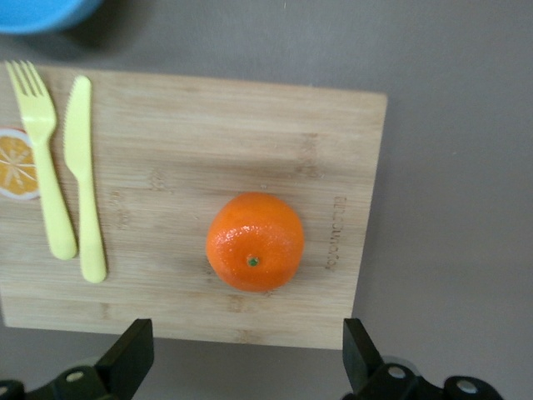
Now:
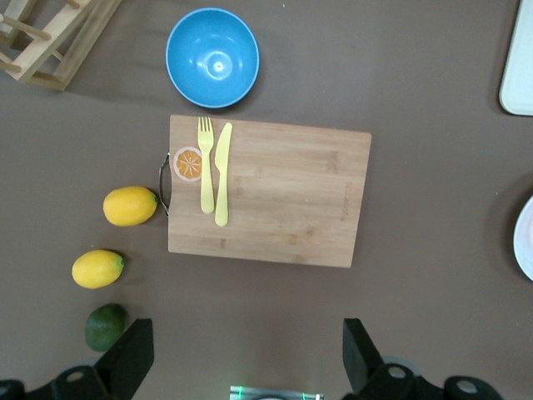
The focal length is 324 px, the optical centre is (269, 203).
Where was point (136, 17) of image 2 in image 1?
out of view
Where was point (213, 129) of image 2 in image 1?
[51, 91]
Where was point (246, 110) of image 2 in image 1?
[121, 50]
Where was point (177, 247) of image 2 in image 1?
[22, 319]
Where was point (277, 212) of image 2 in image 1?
[201, 254]
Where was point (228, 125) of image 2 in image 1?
[82, 82]
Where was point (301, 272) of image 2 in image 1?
[255, 354]
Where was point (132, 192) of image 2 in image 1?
out of view
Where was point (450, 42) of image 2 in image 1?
out of view
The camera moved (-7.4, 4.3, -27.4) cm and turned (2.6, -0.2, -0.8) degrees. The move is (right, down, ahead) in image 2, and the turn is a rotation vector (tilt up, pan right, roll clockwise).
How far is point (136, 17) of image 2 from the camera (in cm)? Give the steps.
Match in image 1: out of view, so can't triangulate
Depth by eye ≈ 49.7 cm
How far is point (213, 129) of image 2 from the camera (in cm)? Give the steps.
Match in image 1: (51, 91)
Lens distortion: small
Corrected for the turn = (51, 91) rotated by (-2.6, 0.2, 0.8) degrees = (57, 104)
Disparity in x = 57 - 213 = -156 px
Pixels from centre = 57 - 269 = -212 px
Depth = (focal length × move right - pixels from centre × move ahead) / disparity = (324 × (-7.4) - (-212) × (-27.4)) / (-156) = (-2397.6 - 5808.8) / (-156) = -8206.4 / (-156) = 52.6 cm
